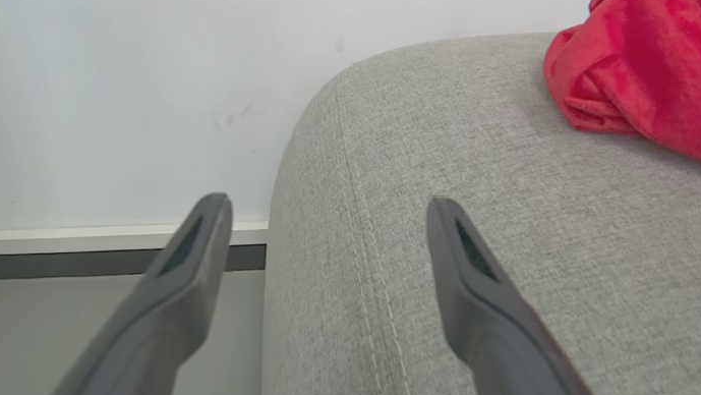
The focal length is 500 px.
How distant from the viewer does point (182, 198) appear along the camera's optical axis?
526mm

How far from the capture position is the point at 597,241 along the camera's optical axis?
147 millimetres

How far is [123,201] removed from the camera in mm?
519

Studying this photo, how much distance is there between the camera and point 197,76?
452 mm

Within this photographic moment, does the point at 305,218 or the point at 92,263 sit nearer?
the point at 305,218

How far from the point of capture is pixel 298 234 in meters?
0.225

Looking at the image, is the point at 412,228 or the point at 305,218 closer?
the point at 412,228

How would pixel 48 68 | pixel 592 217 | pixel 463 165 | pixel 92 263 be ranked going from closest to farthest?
pixel 592 217 → pixel 463 165 → pixel 48 68 → pixel 92 263

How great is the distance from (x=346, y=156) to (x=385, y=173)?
0.031m

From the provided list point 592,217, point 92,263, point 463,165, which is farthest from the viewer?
point 92,263

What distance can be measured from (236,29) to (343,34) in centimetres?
9.5

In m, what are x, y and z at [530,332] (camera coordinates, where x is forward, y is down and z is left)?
(0.078, 0.020, -0.027)

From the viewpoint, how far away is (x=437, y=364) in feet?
0.441

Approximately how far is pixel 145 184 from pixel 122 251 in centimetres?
9.3

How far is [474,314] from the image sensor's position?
0.278ft

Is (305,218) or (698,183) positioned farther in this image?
(305,218)

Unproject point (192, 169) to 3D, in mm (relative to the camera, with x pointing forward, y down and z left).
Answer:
(507, -29, 163)

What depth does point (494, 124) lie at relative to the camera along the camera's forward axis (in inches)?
8.16

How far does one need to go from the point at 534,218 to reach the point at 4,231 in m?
0.562

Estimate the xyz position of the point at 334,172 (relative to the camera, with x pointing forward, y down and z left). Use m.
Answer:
(0.227, -0.012, 0.008)

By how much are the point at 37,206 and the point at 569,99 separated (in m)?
0.522

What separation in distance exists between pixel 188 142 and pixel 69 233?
17.8 centimetres

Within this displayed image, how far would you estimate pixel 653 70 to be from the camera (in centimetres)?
17.0
